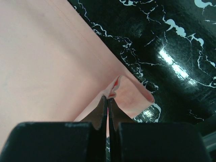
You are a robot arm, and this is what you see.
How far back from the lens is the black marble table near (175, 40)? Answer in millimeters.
164 mm

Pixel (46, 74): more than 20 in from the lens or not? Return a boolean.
false

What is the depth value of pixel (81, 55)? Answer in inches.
8.0 in

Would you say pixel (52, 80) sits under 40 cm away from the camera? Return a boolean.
true

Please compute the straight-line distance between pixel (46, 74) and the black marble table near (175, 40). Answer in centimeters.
21.2 cm

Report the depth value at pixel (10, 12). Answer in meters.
0.211 m

